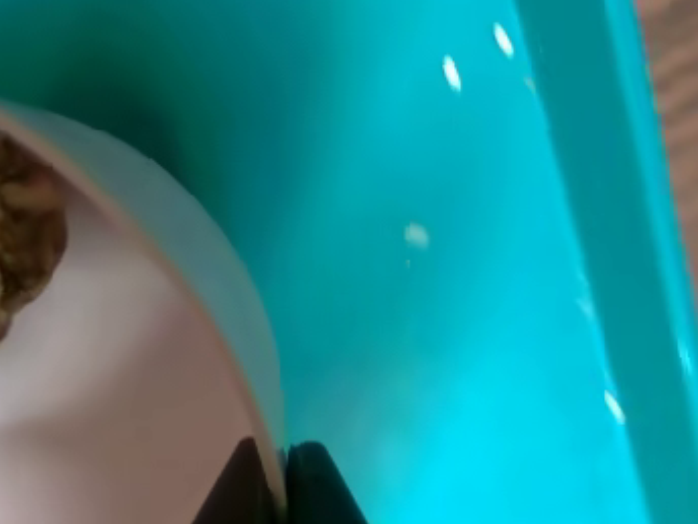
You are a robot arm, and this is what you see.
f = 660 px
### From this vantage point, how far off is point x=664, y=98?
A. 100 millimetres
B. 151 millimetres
B. 151 millimetres

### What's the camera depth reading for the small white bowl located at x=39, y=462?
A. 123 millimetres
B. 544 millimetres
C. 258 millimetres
A. 123 millimetres

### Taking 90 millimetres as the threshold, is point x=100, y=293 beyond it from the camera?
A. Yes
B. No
A. Yes

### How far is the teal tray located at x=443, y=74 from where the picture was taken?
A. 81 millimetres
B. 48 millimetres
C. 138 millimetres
C. 138 millimetres

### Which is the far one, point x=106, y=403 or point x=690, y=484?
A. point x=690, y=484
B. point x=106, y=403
A. point x=690, y=484

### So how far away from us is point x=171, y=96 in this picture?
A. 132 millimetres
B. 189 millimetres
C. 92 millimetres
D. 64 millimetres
A. 132 millimetres

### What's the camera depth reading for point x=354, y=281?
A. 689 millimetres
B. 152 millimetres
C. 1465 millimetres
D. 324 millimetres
B. 152 millimetres

